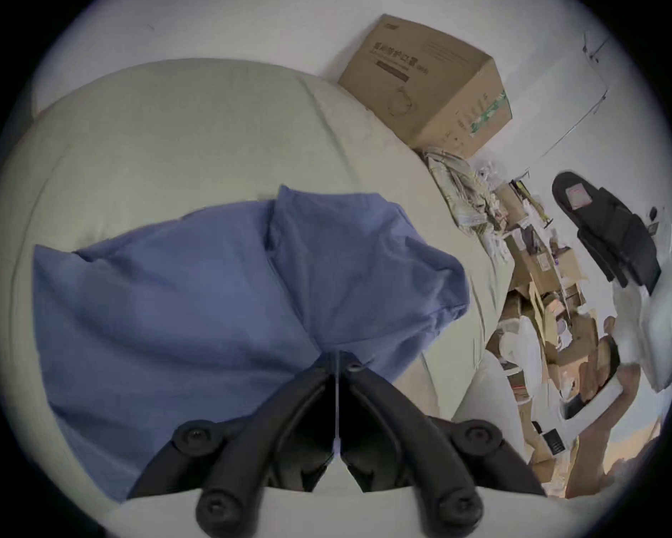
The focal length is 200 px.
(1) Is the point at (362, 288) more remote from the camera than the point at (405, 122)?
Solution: no
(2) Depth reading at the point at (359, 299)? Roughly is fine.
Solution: The point at (359, 299) sits about 18 cm away.
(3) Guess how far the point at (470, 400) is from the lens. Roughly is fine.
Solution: About 22 cm from the camera.
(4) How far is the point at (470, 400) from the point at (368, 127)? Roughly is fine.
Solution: The distance is about 69 cm.
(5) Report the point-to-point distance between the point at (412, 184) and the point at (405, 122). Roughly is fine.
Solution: Roughly 39 cm.
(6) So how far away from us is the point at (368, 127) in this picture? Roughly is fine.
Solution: Close to 50 cm.
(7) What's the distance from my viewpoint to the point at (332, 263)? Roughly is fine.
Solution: Maybe 18 cm.
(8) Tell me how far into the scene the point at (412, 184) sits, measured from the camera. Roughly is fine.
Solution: Roughly 43 cm.
